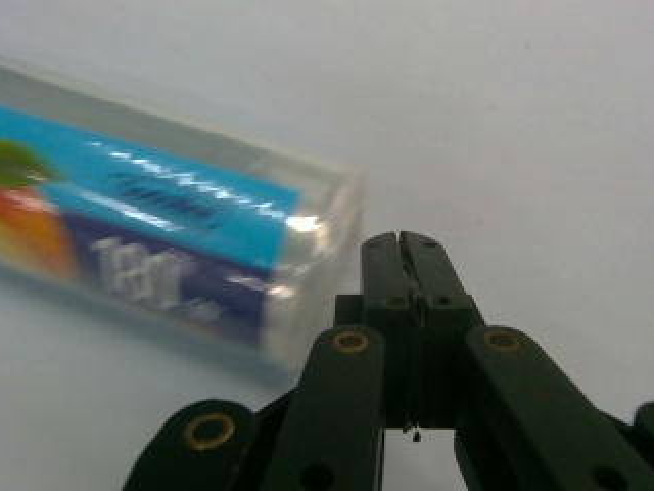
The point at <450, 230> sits 16.6cm from the camera.
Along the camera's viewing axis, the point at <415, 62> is 19.2cm out.
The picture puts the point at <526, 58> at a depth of 19.3cm.
